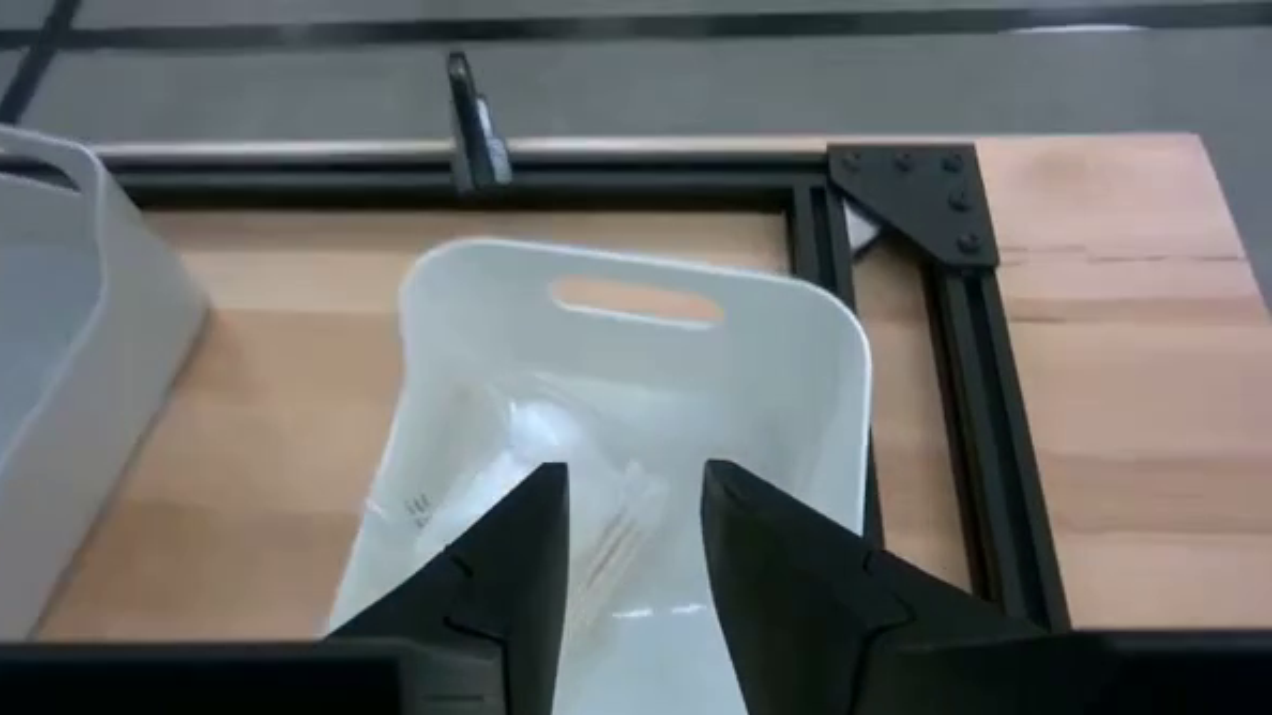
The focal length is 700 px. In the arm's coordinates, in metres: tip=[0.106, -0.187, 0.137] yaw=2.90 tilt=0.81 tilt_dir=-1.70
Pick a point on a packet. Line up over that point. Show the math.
Packet: pixel (585, 482)
Spot straight below the gripper: (662, 618)
Offset right in the image ≈ -0.025 m
Offset up in the image ≈ 0.045 m
Image right, in the arm's axes = (cos(yaw), sin(yaw)) = (cos(2.90), sin(2.90)) = (-0.971, 0.239)
Image up, in the arm's axes = (-sin(yaw), cos(yaw)) = (-0.239, -0.971)
Move = offset right · image right + offset up · image up = -0.025 · (-0.971, 0.239) + 0.045 · (-0.239, -0.971) = (0.014, -0.050) m
Target = tip + move = (0.106, -0.187) + (0.014, -0.050) = (0.120, -0.237) m
Distance to move = √(0.014² + (-0.050)²) = 0.052 m
Lined up to begin with (within 0.02 m)? 0.052 ≥ 0.02, so no
